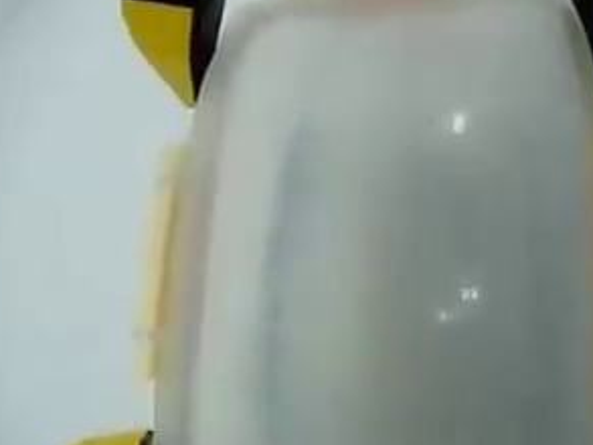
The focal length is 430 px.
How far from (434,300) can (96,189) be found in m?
0.22

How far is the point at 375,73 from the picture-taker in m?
0.12

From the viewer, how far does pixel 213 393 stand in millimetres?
113

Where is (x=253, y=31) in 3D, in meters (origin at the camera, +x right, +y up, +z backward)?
(-0.018, 0.070, -0.147)

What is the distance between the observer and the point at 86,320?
21.9 cm

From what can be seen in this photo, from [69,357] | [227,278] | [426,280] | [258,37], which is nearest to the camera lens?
[426,280]

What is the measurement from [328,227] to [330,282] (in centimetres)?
1.5

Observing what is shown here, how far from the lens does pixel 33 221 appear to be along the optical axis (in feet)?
0.88

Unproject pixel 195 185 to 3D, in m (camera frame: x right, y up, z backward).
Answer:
(-0.033, 0.012, -0.136)

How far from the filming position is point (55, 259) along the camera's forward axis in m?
0.24

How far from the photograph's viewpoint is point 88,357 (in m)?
0.21

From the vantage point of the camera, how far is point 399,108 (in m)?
0.12

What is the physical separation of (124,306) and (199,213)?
0.11m

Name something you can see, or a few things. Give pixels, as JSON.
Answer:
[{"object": "clear plastic food container", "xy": [391, 288]}]

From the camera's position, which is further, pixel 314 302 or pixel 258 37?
pixel 258 37

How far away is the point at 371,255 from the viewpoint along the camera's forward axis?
108 millimetres

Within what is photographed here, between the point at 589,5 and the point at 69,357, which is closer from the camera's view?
the point at 589,5

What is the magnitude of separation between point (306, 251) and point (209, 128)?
0.187 ft
